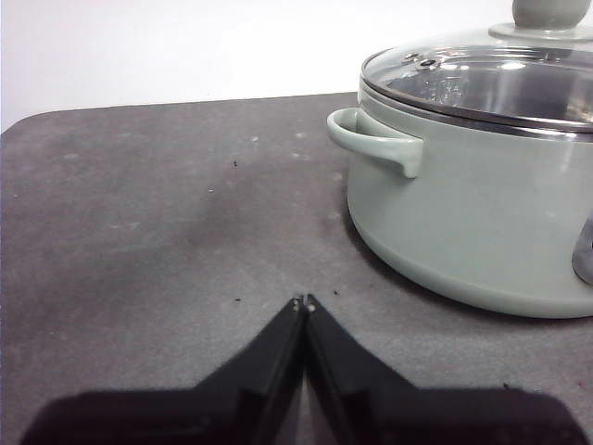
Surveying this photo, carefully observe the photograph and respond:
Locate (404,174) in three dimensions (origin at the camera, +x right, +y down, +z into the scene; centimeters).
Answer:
(6.2, -3.0, 25.7)

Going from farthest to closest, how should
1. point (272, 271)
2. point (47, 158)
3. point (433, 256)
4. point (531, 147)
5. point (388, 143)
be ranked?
point (47, 158), point (272, 271), point (433, 256), point (388, 143), point (531, 147)

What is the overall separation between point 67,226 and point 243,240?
0.173m

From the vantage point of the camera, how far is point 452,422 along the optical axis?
2.05 inches

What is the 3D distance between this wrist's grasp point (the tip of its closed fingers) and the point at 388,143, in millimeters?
143

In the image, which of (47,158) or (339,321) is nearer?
(339,321)

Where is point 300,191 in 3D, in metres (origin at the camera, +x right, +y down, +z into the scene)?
(-0.003, -0.034, 0.456)

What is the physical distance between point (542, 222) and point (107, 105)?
726 millimetres

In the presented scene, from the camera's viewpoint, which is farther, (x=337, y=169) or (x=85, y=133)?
(x=85, y=133)

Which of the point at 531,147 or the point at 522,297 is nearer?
the point at 531,147

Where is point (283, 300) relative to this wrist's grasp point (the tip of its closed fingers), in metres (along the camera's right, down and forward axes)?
(-0.015, 0.031, 0.177)

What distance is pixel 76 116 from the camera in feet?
2.293

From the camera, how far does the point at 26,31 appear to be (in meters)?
0.657

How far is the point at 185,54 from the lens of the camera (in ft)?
2.364

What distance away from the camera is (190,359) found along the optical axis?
26.7 cm

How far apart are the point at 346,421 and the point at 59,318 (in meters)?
0.294

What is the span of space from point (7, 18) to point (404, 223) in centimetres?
71.0

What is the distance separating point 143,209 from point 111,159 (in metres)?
0.152

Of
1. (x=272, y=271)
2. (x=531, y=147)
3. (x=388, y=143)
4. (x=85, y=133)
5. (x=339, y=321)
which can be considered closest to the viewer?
(x=531, y=147)

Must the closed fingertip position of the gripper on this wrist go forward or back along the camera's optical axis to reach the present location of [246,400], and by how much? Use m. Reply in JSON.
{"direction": "back", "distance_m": 0.073}

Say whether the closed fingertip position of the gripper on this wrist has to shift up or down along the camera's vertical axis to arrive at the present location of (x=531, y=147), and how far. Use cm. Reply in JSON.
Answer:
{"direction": "up", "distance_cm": 6.5}

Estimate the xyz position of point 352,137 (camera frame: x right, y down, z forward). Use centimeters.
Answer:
(3.0, -5.1, 25.1)

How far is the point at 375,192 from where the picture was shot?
294 millimetres

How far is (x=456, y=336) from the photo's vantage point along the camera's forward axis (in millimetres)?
274

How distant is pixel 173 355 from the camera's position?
0.885 feet

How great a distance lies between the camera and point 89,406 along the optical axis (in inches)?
2.15

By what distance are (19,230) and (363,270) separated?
1.064 feet
